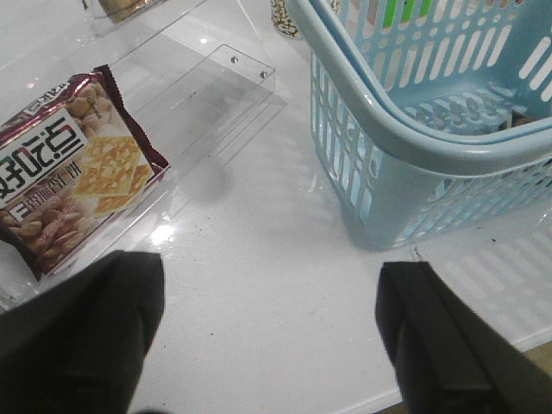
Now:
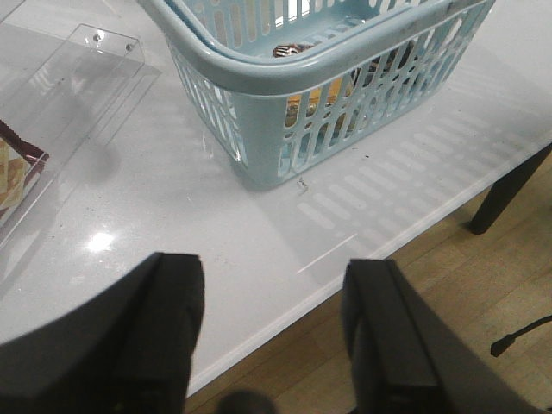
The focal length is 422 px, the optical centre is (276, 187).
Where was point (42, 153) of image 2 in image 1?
[167, 164]
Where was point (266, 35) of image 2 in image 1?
[402, 86]
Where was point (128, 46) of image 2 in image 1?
[263, 73]
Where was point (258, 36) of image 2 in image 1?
[393, 87]
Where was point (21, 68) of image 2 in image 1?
[159, 75]
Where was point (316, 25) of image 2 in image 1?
[454, 85]
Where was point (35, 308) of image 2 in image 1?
hidden
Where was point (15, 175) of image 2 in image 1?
[139, 180]
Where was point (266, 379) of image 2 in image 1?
out of view
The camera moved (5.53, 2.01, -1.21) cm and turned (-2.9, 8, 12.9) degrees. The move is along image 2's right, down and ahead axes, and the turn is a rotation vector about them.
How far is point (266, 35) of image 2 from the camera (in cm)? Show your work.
Same point in image 1: (402, 86)
Lens distortion: small
Without the rotation = (402, 86) rotated by (2.9, -8, -12.9) degrees = (314, 47)
Shift in x = 314 - 266 = 48 px
Pixels from centre = 314 - 276 = 38 px
Depth = (focal length * move right - pixels from centre * move ahead) / shift = (422 * 5.53 - 38 * (-1.21)) / 48 = (2333.66 - (-45.98)) / 48 = 2379.64 / 48 = 49.6 cm
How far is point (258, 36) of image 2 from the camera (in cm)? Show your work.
Same point in image 1: (393, 87)
Lens distortion: small
Without the rotation = (393, 87) rotated by (2.9, -8, -12.9) degrees = (306, 50)
Shift in x = 306 - 258 = 48 px
Pixels from centre = 306 - 276 = 30 px
Depth = (focal length * move right - pixels from centre * move ahead) / shift = (422 * 5.53 - 30 * (-1.21)) / 48 = (2333.66 - (-36.3)) / 48 = 2369.96 / 48 = 49.4 cm
